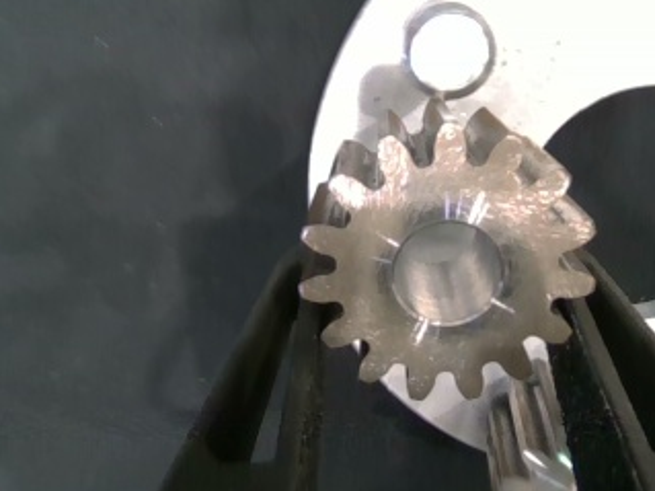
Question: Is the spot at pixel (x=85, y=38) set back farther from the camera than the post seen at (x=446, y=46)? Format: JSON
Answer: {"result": true}

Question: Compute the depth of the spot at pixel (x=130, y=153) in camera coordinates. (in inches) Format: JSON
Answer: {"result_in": 6.0}

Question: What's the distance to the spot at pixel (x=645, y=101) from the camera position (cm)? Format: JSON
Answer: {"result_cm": 13.1}

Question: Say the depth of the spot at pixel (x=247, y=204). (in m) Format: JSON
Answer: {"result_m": 0.152}

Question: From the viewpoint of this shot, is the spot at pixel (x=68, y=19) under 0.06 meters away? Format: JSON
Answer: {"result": false}

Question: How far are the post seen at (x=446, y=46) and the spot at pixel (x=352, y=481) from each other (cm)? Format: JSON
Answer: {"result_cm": 11.6}

